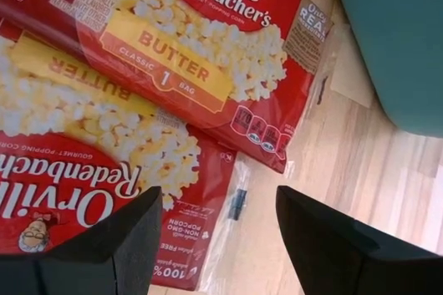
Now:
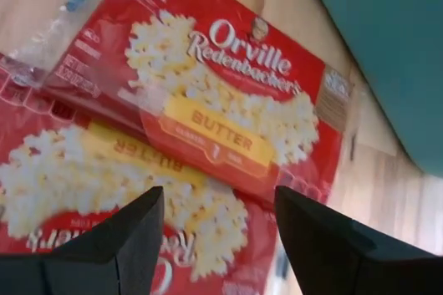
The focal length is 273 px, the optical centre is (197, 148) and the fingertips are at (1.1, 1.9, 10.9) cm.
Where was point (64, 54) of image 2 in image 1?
out of view
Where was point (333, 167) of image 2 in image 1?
[298, 110]
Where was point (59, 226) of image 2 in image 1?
out of view
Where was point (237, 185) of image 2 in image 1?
[190, 118]
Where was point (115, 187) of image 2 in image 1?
[50, 110]
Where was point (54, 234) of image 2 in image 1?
out of view
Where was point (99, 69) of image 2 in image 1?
out of view
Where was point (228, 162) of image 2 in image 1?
[180, 92]
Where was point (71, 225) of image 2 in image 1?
out of view
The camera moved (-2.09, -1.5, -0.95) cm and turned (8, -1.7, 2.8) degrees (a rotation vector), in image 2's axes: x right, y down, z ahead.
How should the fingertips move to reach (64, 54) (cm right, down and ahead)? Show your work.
In image 1: out of view, so can't triangulate
Depth by eye ≈ 11.8 cm
Right of the camera = (x - centre x) · depth / focal length = (64 - 197) · 11.8 / 273 = -5.7 cm
Down from the camera = (y - centre y) · depth / focal length = (54 - 148) · 11.8 / 273 = -4.1 cm
Offset = (right, down, depth) - fingertips = (-5.7, -4.1, 11.8) - (1.1, 1.9, 10.9) = (-6.8, -6.0, 0.9) cm
Between the fingers? no
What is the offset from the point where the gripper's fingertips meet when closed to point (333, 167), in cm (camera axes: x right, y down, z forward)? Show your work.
In image 1: (298, 110)
Lens distortion: small
With the camera's turn undone = (298, 110) rotated by (-8, 1.7, -2.8) degrees = (305, 143)
Disparity in x = 305 - 333 = -28 px
Pixels from centre = 305 - 197 = 108 px
Depth = (focal length · move right - pixels from centre · move ahead) / disparity = (273 · (-2.09) - 108 · (-0.95)) / (-28) = (-570.57 - (-102.6)) / (-28) = -467.97 / (-28) = 16.7 cm
Right of the camera = (x - centre x) · depth / focal length = (333 - 197) · 16.7 / 273 = 8.3 cm
Down from the camera = (y - centre y) · depth / focal length = (167 - 148) · 16.7 / 273 = 1.2 cm
Offset = (right, down, depth) - fingertips = (8.3, 1.2, 16.7) - (1.1, 1.9, 10.9) = (7.2, -0.7, 5.8) cm
Between the fingers? no
